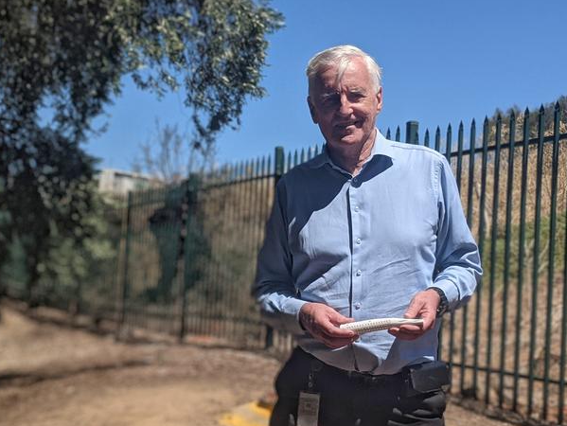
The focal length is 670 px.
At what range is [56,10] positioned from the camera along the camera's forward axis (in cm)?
527

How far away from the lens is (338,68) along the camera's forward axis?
2.05 meters

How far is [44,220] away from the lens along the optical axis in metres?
7.08

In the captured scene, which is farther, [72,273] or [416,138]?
[72,273]

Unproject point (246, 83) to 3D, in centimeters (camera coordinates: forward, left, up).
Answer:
(335, 18, 64)

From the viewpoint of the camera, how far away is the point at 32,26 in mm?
5348

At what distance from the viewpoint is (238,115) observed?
3.44 metres

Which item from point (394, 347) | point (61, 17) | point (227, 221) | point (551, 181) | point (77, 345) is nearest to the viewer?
point (394, 347)

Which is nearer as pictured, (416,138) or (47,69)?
(416,138)

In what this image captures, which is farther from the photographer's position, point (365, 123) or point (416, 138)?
point (416, 138)

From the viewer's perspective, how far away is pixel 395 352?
205cm

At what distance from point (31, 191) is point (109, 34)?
7.67 ft

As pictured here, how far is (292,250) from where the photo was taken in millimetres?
2254

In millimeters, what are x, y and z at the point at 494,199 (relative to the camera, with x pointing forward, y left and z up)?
(4058, -1274, 83)

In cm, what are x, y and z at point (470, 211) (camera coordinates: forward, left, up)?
(411, -114, 1)

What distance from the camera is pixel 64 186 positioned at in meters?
6.90

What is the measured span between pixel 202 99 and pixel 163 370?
478cm

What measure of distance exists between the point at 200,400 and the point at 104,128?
2655mm

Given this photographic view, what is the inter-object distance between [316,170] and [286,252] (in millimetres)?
298

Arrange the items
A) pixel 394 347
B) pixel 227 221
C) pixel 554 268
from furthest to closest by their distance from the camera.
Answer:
pixel 227 221
pixel 554 268
pixel 394 347

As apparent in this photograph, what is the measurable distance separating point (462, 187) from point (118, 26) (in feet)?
8.41

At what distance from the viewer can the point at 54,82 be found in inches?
220

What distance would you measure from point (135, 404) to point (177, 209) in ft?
12.0
